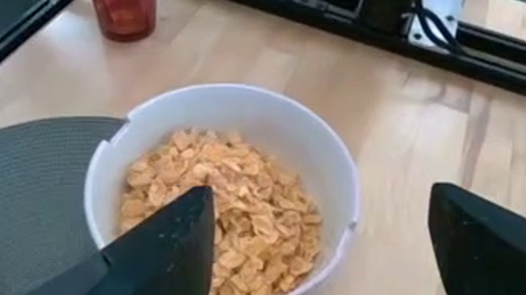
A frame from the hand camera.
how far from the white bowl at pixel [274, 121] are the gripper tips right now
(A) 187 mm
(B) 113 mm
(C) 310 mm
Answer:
C
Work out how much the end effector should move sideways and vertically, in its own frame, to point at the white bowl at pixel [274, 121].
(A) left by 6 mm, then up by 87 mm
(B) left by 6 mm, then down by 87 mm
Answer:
B
